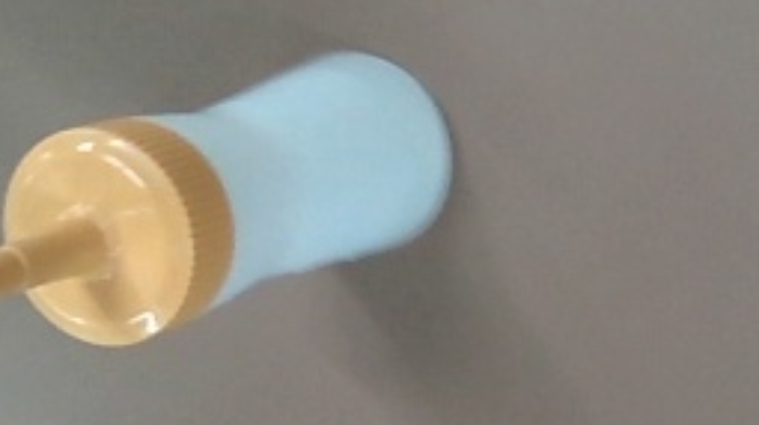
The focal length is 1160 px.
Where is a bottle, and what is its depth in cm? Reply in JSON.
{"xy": [147, 221], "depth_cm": 26.1}
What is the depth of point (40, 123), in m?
0.451
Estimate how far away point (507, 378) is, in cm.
41.4
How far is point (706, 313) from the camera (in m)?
0.386
